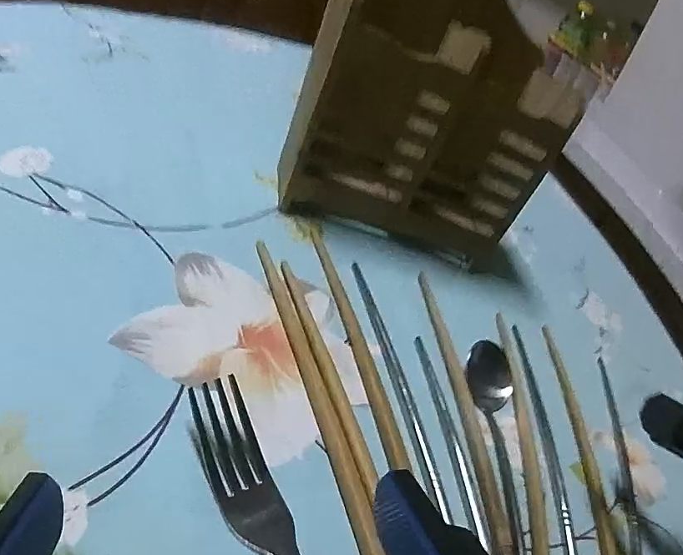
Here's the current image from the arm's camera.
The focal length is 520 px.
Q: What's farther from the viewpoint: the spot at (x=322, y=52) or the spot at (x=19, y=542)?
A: The spot at (x=322, y=52).
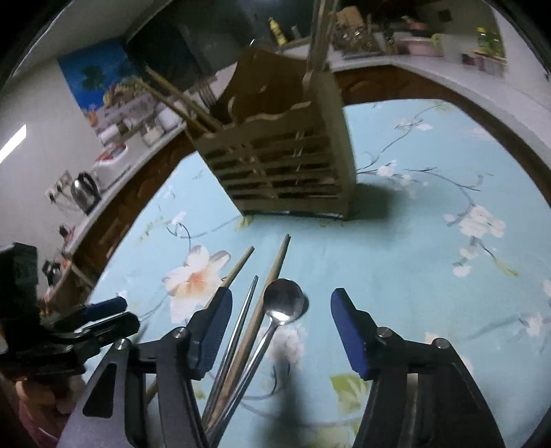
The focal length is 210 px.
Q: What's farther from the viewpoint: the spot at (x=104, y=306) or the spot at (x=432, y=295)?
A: The spot at (x=104, y=306).
